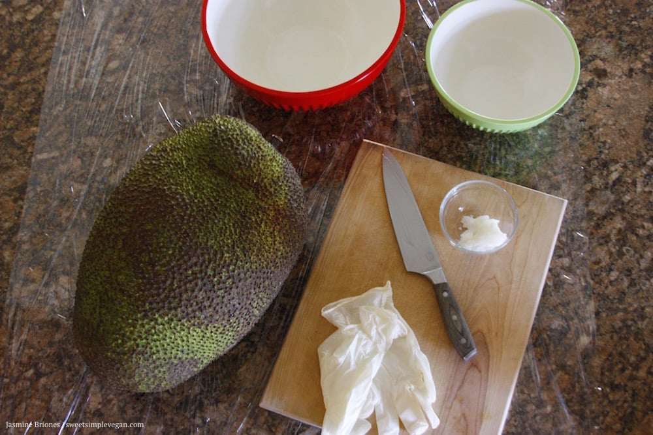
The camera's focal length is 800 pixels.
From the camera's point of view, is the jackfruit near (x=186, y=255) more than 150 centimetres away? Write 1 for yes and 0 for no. 0
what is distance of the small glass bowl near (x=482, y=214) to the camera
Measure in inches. around 41.6 inches
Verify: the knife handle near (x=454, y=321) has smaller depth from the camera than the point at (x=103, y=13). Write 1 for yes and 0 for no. 1
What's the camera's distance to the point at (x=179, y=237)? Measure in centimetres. around 90.4 centimetres
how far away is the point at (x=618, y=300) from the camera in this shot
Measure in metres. around 1.054 metres
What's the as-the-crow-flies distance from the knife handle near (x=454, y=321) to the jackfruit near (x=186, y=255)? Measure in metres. around 0.344 metres
